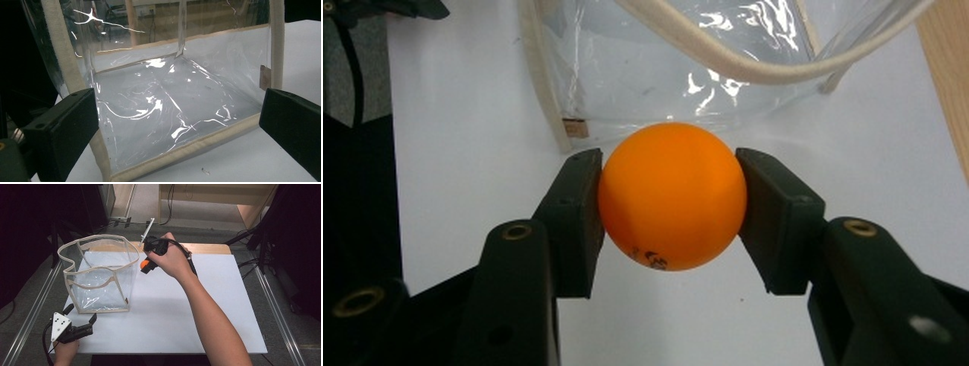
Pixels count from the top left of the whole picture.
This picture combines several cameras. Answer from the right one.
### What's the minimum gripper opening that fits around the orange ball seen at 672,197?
~0.042 m

